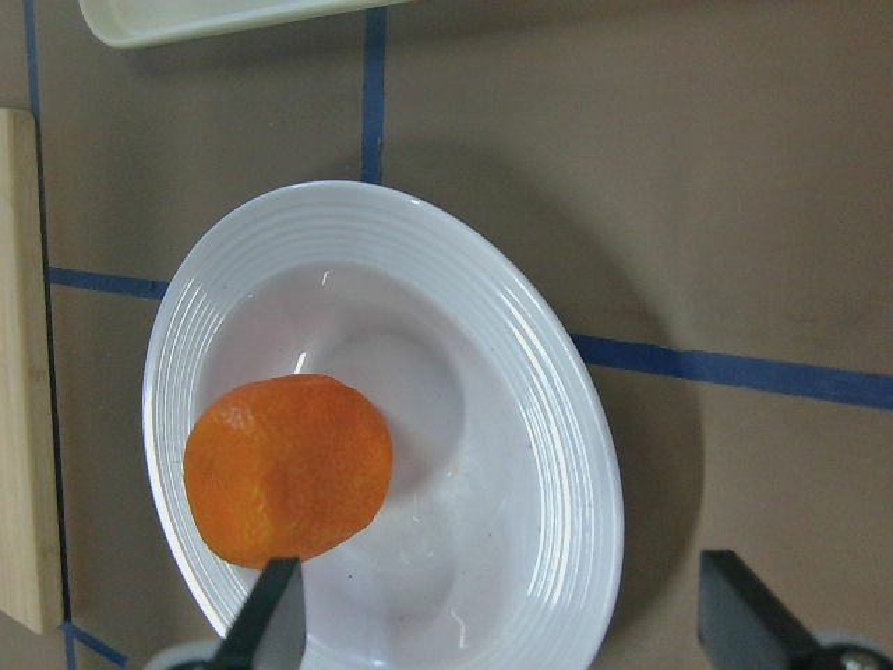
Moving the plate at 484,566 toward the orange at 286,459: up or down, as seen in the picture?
up
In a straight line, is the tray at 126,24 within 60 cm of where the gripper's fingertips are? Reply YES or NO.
YES
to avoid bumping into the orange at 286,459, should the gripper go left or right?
right
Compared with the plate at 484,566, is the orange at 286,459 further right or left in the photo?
left
